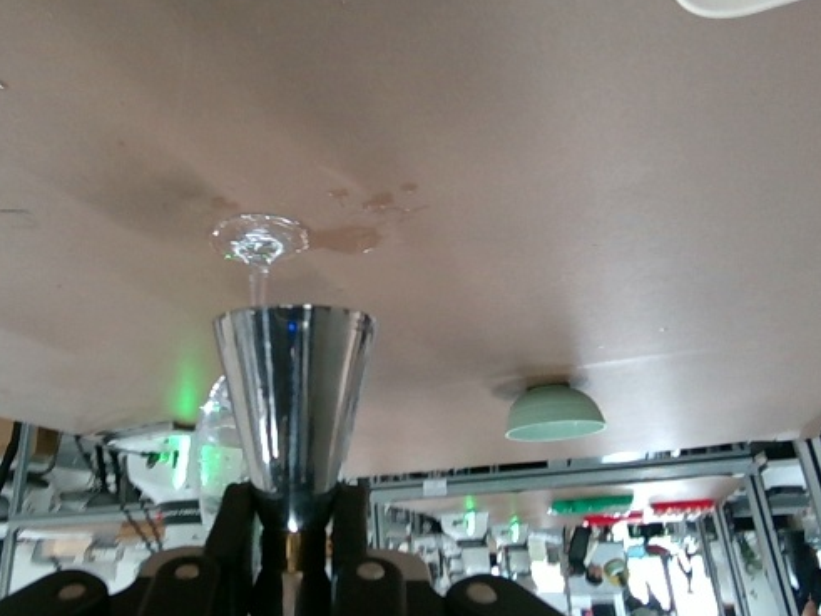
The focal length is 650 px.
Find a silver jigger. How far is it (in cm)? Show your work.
Pixel: (293, 360)
Endpoints: (295, 305), (295, 531)
Size in pixels = 531 − 305 = 226 px
Physical size ≈ 5.0 cm
Distance = focal length × physical size / size in pixels = 650 × 5.0 / 226 = 14.4 cm
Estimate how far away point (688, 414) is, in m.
1.117
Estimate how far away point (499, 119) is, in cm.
35.0
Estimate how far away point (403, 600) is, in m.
0.110
